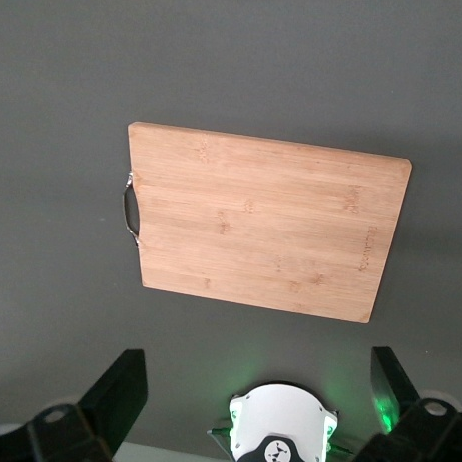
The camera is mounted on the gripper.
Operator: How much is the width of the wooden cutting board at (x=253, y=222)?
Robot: Approx. 0.325 metres.
